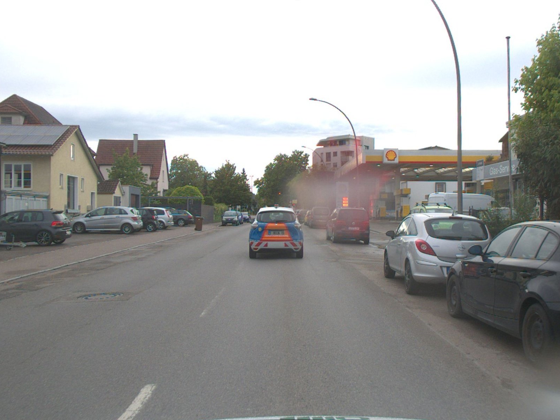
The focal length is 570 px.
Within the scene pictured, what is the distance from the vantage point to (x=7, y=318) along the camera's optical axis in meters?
8.45

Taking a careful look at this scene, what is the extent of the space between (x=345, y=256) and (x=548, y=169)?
7.48 m

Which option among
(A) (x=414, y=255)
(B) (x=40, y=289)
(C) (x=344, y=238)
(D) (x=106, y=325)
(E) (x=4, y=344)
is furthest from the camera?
(C) (x=344, y=238)

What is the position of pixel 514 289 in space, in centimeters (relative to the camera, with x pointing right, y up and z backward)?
(256, -82, -611)

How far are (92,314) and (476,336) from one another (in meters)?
5.45

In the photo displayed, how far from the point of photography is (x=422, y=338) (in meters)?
6.60

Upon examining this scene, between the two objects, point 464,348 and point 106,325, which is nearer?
point 464,348

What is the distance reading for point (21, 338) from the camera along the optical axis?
7.07 meters

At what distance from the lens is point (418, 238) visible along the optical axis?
405 inches

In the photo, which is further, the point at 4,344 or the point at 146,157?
the point at 146,157

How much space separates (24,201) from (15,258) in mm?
13381

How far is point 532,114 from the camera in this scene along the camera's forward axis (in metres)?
14.6

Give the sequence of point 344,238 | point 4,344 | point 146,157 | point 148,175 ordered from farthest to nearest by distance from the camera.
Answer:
1. point 146,157
2. point 148,175
3. point 344,238
4. point 4,344

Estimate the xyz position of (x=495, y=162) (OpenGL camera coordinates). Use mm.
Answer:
(16503, 3463, -42755)

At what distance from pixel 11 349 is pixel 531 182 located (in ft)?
37.9

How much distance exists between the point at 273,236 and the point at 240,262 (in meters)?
1.40

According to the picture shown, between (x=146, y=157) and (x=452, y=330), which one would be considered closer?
(x=452, y=330)

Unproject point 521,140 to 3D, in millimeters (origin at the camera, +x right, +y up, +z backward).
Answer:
(5529, 1526, -12794)

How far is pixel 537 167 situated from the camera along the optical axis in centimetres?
1312

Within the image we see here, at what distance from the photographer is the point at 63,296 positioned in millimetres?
10394

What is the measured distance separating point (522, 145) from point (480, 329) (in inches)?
319

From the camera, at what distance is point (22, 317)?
334 inches

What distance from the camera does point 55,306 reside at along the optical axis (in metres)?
9.28
